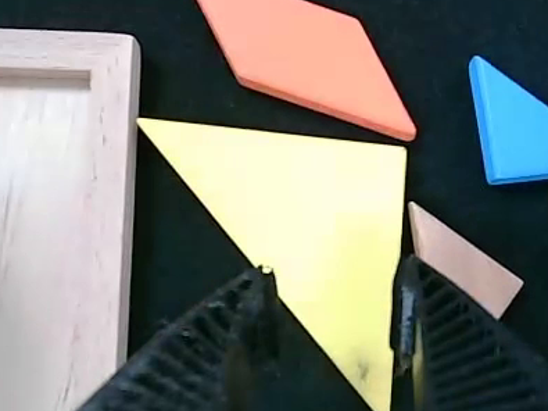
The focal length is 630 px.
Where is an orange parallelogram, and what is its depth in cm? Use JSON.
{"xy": [300, 46], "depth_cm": 16.7}
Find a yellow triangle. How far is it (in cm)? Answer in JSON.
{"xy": [310, 213], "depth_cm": 15.9}
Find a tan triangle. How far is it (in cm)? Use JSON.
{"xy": [464, 258], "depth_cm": 16.0}
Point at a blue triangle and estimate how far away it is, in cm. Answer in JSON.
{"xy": [530, 131], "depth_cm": 16.4}
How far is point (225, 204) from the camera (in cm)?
15.9
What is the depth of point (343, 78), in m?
0.17
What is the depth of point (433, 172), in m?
0.17
